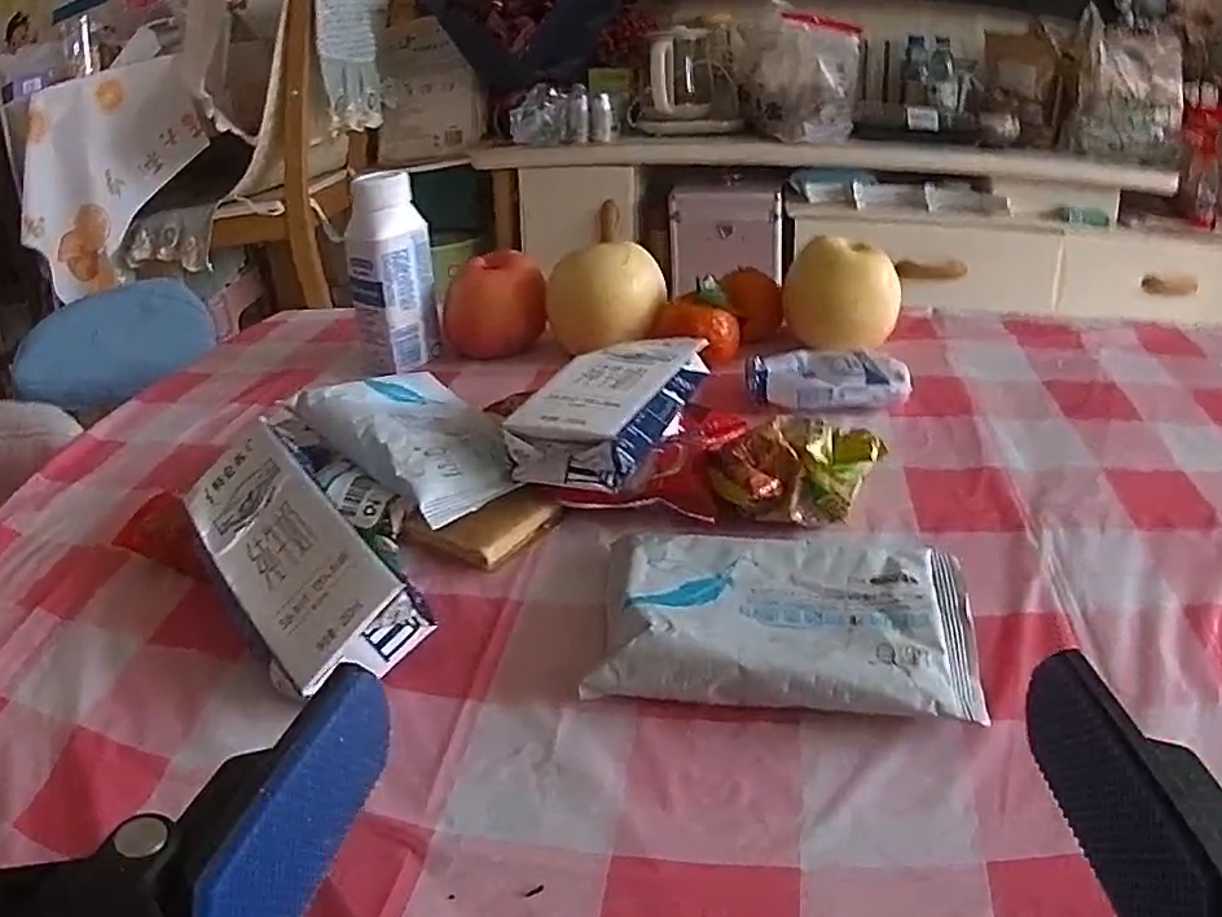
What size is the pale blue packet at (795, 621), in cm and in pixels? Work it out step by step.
Actual span: about 13.1 cm
Endpoints: (615, 610), (970, 632)
Apparent span = sqrt((970 - 615)^2 + (632 - 610)^2) = 356 px
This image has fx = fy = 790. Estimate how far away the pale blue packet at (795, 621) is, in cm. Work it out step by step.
Distance = focal length * actual span / apparent span = 790 * 13.1 / 356 = 29.1 cm
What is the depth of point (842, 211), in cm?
147.3
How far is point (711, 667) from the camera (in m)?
0.252
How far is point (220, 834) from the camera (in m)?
0.065
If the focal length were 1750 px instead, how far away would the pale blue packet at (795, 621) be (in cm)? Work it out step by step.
Distance = focal length * actual span / apparent span = 1750 * 13.1 / 356 = 64.4 cm
